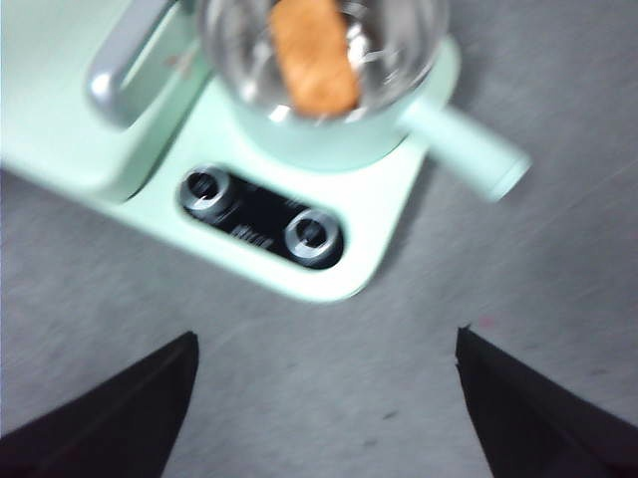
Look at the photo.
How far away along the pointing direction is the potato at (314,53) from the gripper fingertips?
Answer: 19.8 cm
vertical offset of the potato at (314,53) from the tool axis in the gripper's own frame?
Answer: up by 7.8 cm
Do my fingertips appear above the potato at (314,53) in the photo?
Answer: no
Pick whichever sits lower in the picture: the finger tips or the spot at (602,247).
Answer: the finger tips
